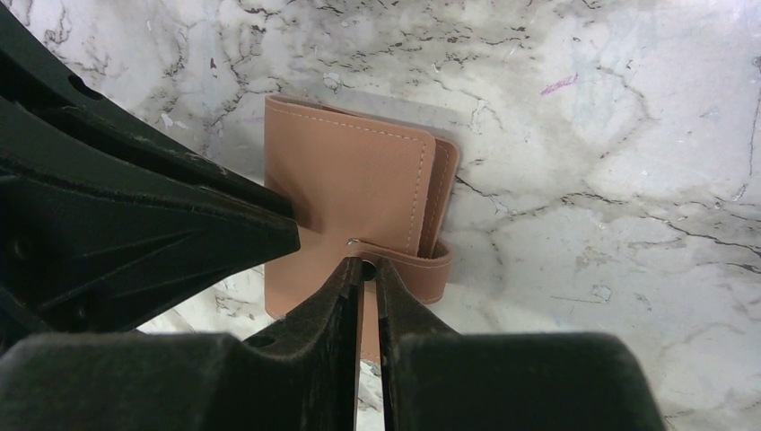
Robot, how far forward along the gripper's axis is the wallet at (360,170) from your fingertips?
Around 2.4 cm
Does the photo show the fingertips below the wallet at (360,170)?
Yes
